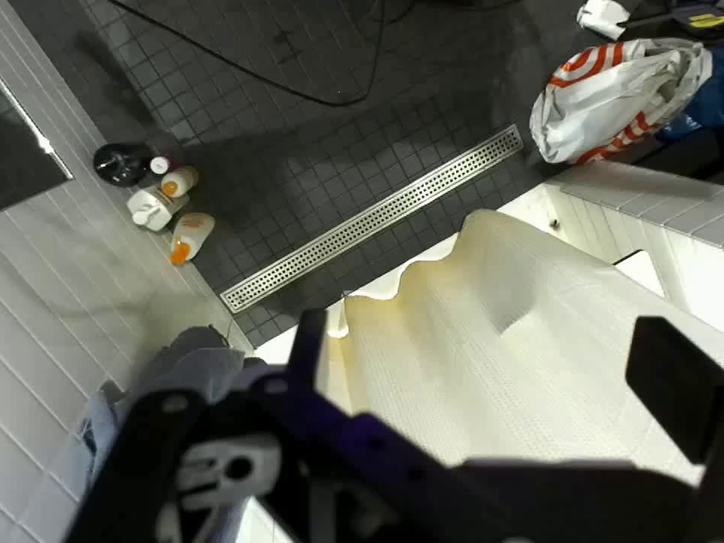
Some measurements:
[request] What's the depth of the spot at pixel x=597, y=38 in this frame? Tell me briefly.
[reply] In this image, the depth of the spot at pixel x=597, y=38 is roughly 143.2 cm.
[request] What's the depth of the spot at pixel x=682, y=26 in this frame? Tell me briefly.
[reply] In this image, the depth of the spot at pixel x=682, y=26 is roughly 128.1 cm.
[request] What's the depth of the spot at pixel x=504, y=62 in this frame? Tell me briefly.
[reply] In this image, the depth of the spot at pixel x=504, y=62 is roughly 142.2 cm.
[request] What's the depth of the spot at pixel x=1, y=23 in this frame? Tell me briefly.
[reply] In this image, the depth of the spot at pixel x=1, y=23 is roughly 117.3 cm.
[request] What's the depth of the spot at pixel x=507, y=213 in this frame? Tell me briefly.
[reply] In this image, the depth of the spot at pixel x=507, y=213 is roughly 155.4 cm.
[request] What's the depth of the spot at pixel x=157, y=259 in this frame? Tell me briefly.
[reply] In this image, the depth of the spot at pixel x=157, y=259 is roughly 130.6 cm.
